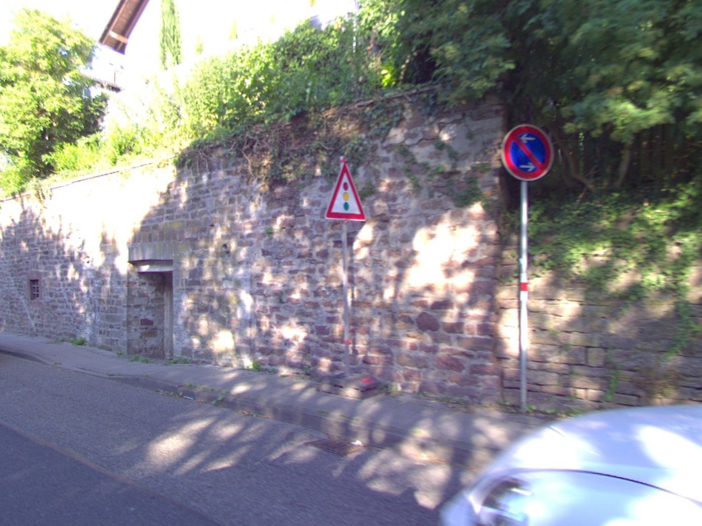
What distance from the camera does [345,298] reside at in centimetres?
724

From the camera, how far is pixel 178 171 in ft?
30.9

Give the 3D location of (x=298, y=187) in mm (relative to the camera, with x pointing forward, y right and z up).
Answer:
(7723, -796, 1107)

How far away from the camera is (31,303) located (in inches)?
513

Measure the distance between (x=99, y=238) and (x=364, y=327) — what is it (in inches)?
278

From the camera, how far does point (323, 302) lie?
7.46 metres

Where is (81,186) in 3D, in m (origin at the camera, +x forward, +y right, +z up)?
(11.23, -6.16, 1.71)

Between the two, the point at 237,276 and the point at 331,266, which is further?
the point at 237,276

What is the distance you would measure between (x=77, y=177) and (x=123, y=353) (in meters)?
4.97

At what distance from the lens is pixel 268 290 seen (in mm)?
8077

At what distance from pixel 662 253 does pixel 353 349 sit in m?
3.69

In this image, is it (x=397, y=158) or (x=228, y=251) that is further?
(x=228, y=251)

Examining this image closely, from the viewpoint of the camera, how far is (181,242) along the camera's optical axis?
9.27 m

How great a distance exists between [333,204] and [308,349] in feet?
7.72

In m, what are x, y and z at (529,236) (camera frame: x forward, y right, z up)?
(6.12, 2.02, 0.29)

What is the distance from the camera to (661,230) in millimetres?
5458

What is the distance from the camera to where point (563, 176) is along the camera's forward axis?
242 inches

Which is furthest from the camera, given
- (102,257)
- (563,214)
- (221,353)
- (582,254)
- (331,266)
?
(102,257)

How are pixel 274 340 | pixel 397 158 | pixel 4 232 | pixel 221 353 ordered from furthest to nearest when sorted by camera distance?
pixel 4 232 > pixel 221 353 > pixel 274 340 > pixel 397 158

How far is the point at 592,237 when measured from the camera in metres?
5.81

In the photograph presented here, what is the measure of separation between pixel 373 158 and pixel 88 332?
26.5ft

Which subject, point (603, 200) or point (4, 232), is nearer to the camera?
point (603, 200)

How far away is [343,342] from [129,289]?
18.1 feet
